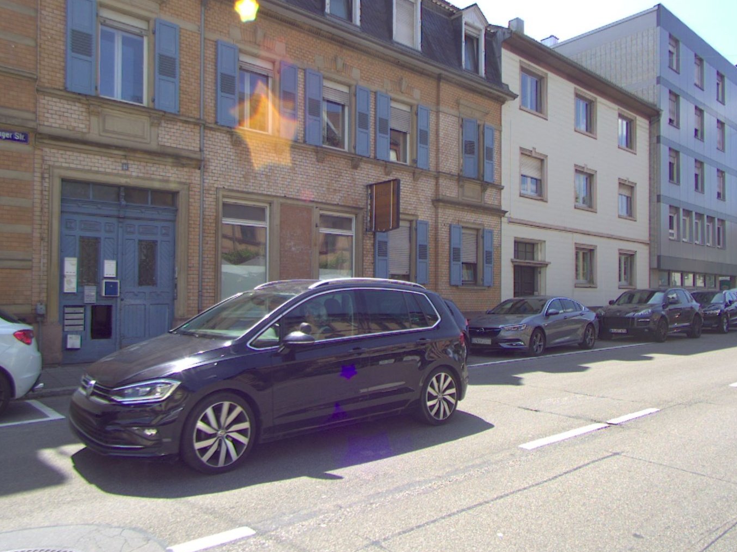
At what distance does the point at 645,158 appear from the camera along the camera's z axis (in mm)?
27375

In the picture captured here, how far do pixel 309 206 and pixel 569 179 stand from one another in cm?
1298

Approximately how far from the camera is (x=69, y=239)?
9889 millimetres

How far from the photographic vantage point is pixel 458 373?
6284 mm

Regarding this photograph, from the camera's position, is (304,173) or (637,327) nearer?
(304,173)

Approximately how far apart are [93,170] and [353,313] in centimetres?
683

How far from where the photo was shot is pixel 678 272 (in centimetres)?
3022

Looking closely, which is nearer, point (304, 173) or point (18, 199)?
point (18, 199)

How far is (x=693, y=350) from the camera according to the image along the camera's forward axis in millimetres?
13606

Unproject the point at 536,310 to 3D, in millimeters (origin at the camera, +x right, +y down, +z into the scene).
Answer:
(4054, 815, 13504)

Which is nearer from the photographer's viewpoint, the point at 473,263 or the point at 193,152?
the point at 193,152

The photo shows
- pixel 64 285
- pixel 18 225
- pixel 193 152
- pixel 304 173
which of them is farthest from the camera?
pixel 304 173

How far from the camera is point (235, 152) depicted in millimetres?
12148

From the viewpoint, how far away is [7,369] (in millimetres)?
5960

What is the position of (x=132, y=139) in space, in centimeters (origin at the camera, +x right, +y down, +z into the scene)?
(-473, -263, 1046)

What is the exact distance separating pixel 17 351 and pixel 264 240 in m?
7.20

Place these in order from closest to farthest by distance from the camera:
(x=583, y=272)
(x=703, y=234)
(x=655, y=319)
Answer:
1. (x=655, y=319)
2. (x=583, y=272)
3. (x=703, y=234)

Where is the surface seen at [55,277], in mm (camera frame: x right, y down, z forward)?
(-5772, 15, 9503)

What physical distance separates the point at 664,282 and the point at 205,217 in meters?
25.4

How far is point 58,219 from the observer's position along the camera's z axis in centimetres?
972

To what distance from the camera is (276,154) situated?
42.5ft

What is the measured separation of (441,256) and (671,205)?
1799cm

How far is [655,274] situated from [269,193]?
901 inches
